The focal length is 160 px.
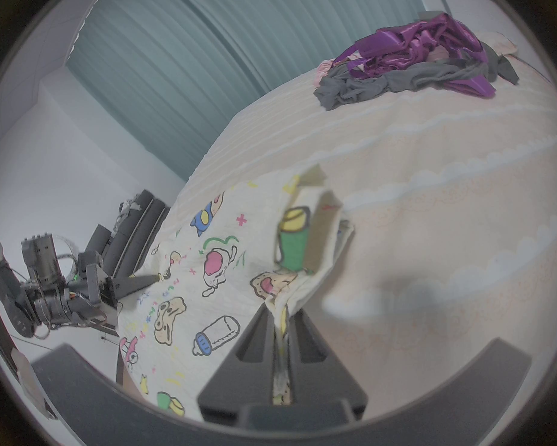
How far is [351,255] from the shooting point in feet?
0.31

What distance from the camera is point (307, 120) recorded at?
0.822 ft

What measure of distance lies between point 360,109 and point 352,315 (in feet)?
0.85

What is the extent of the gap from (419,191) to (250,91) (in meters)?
1.59

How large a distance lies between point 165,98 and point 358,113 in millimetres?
1898

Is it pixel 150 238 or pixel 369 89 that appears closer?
pixel 369 89

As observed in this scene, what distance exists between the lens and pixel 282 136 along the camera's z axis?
0.26 m

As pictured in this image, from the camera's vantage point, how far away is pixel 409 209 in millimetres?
87

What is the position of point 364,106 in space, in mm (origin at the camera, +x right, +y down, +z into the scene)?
(131, -175, 183)

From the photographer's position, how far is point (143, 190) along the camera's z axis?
4.760 feet

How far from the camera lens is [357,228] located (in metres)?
0.10

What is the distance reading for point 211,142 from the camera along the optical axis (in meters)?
1.57

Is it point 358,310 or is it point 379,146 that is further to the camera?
point 379,146

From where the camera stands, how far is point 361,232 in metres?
0.10

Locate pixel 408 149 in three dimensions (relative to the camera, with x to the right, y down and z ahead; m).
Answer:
(0.119, -0.066, 0.108)

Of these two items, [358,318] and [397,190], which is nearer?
[358,318]

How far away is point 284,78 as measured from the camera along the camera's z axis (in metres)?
1.02

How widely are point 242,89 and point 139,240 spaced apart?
5.912ft

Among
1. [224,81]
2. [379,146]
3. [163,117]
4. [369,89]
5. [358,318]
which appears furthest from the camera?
[163,117]

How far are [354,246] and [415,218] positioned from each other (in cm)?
4.6

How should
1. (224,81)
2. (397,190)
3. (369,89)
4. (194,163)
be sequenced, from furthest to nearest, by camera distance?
1. (194,163)
2. (224,81)
3. (369,89)
4. (397,190)

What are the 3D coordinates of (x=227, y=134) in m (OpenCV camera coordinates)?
(-0.246, -0.425, 0.666)

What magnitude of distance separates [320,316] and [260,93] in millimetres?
1611
